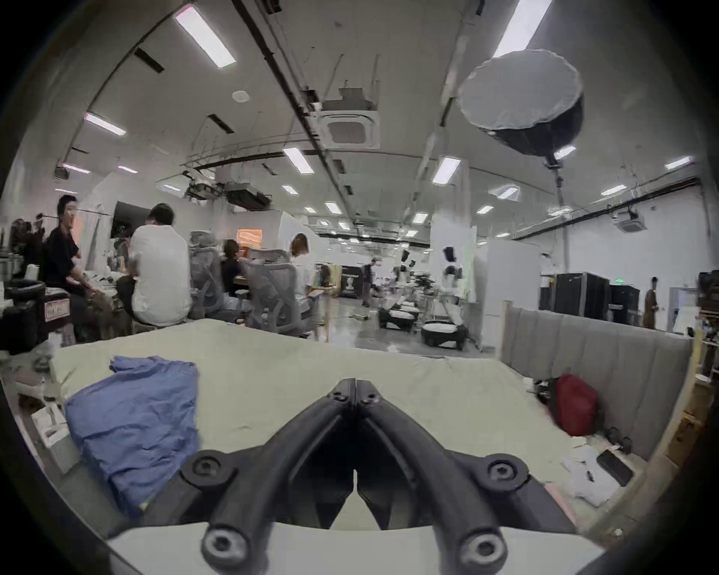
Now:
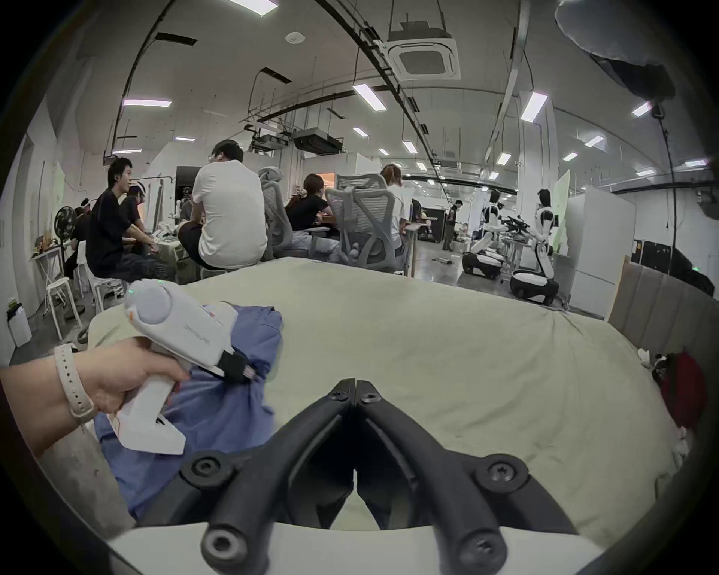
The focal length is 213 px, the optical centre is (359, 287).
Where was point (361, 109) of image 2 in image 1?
[290, 170]
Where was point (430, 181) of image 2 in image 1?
[353, 239]
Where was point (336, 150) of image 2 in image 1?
[264, 206]
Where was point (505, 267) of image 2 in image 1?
[421, 318]
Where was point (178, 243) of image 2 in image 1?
[114, 292]
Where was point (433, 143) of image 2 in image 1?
[356, 203]
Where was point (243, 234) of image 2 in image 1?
[170, 296]
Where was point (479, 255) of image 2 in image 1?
[391, 310]
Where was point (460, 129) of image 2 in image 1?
[381, 191]
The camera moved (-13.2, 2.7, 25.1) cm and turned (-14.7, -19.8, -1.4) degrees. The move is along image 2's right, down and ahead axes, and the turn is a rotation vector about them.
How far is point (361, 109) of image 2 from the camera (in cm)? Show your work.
In image 1: (290, 170)
Lens distortion: too large to triangulate
Depth by eye ≈ 526.1 cm
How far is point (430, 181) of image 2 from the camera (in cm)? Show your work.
In image 1: (353, 239)
Lens distortion: too large to triangulate
Depth by eye ≈ 691.4 cm
